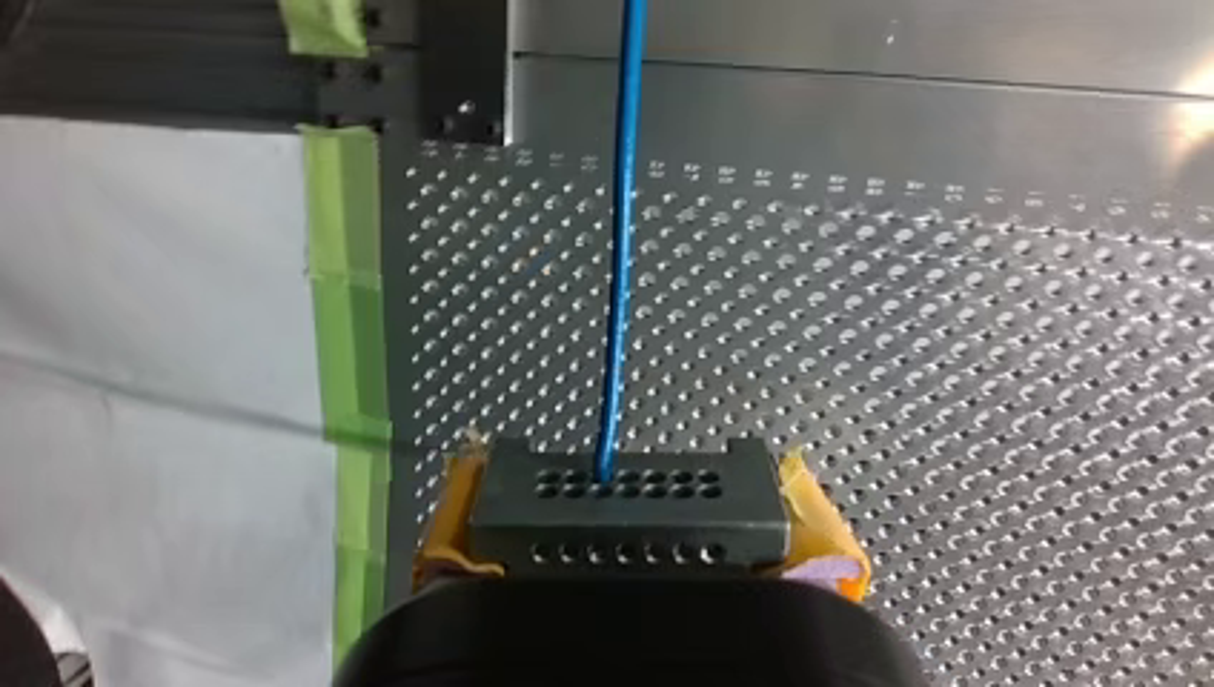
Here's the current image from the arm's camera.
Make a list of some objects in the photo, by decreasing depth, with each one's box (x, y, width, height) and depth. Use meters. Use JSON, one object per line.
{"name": "white paper sheet", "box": [0, 117, 335, 570], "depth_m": 0.661}
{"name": "green tape", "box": [301, 126, 91, 538], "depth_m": 0.536}
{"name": "black metal bracket", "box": [418, 0, 95, 146], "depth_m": 0.490}

